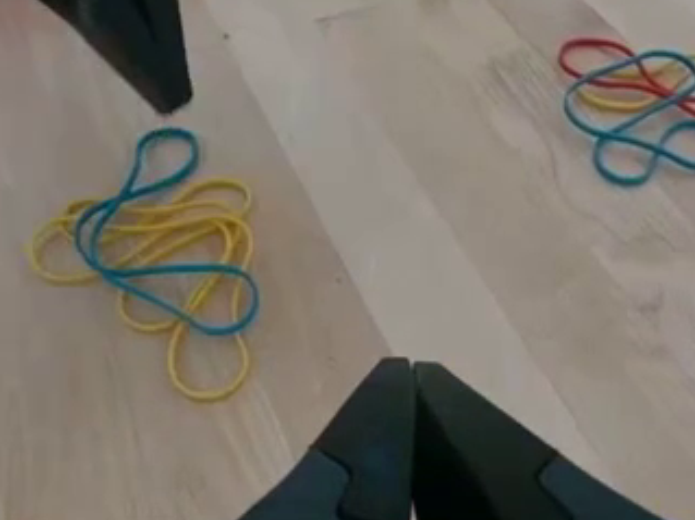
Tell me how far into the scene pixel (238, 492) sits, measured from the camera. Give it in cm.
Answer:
Approx. 23 centimeters.
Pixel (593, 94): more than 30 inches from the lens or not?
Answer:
No.
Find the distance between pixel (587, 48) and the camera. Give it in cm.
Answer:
Approx. 36 centimeters.
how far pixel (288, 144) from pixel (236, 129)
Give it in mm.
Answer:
Approx. 27 millimeters.
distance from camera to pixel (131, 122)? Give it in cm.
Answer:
Approx. 33 centimeters.
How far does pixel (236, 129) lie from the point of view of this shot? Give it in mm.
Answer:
Approx. 327 millimeters.
